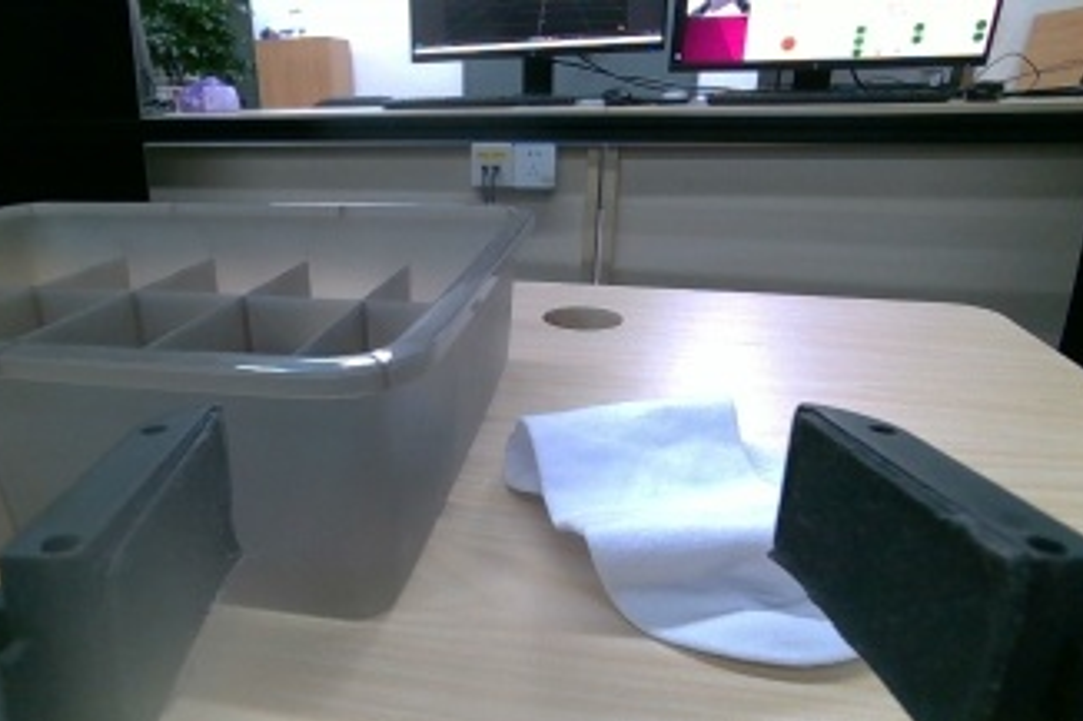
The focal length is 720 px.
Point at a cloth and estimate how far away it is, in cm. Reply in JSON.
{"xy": [649, 476], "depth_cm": 24.1}
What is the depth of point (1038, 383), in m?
0.341
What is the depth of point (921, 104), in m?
1.049
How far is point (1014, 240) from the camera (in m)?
1.146
